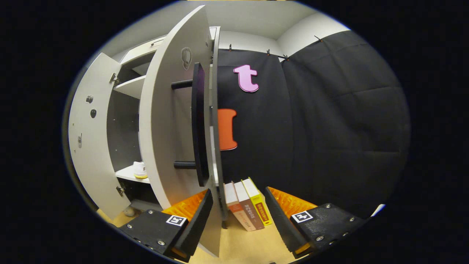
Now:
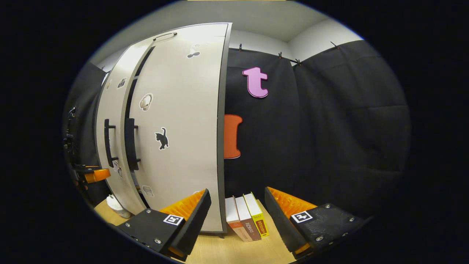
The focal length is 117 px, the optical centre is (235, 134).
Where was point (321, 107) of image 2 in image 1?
[312, 97]
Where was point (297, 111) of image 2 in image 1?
[289, 103]
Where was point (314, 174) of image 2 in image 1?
[313, 163]
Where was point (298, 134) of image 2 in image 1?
[292, 125]
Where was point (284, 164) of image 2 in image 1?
[282, 156]
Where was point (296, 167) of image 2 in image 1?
[294, 158]
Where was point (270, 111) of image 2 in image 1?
[263, 104]
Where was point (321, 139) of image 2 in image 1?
[315, 128]
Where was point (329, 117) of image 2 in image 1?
[321, 106]
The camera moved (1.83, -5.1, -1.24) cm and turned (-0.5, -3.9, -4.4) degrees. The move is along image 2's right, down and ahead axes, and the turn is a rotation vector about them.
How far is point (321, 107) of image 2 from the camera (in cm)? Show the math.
Same point in image 1: (312, 97)
Lens distortion: too large to triangulate
Depth by eye ≈ 70.2 cm
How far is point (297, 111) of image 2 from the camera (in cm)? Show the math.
Same point in image 1: (289, 103)
Lens distortion: too large to triangulate
Depth by eye ≈ 87.7 cm
